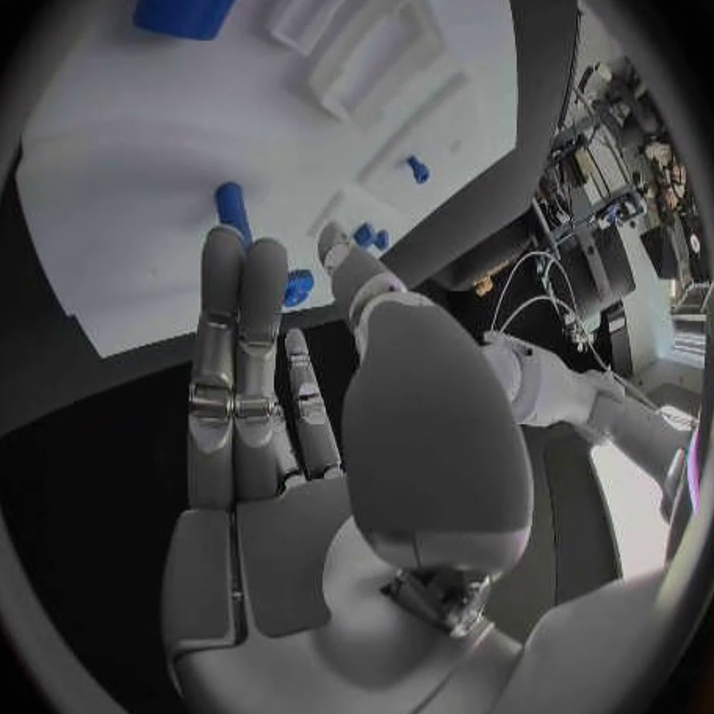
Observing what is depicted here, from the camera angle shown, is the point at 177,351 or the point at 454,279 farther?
the point at 454,279

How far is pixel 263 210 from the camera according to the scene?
5.27 inches

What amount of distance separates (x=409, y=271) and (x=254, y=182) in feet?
1.48

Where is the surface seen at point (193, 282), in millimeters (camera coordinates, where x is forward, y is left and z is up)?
(149, 149, 55)

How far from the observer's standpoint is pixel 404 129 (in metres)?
0.12

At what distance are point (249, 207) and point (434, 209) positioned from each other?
245mm

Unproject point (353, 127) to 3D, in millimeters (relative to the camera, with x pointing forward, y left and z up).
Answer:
(105, 0, 120)

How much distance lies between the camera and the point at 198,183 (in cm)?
8.1

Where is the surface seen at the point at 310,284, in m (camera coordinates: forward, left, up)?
(0.259, 0.059, 0.076)

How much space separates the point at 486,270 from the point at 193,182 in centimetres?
148.1

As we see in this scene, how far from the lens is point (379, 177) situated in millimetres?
158

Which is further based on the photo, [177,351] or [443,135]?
[177,351]

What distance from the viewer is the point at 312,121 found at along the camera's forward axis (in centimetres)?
9.0

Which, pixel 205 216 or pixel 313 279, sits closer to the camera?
pixel 205 216

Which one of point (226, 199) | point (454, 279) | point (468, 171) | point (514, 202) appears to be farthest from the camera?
point (454, 279)

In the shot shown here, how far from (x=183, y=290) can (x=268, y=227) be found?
0.10 metres

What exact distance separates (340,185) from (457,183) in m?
0.17

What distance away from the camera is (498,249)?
1.07 m

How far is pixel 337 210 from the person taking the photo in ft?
0.58

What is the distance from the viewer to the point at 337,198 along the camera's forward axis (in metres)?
0.16

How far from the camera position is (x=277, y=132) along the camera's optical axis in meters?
0.09

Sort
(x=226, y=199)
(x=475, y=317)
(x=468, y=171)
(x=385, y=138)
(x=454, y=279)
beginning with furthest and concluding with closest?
(x=475, y=317) > (x=454, y=279) > (x=468, y=171) > (x=385, y=138) > (x=226, y=199)

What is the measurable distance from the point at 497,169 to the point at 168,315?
438 millimetres
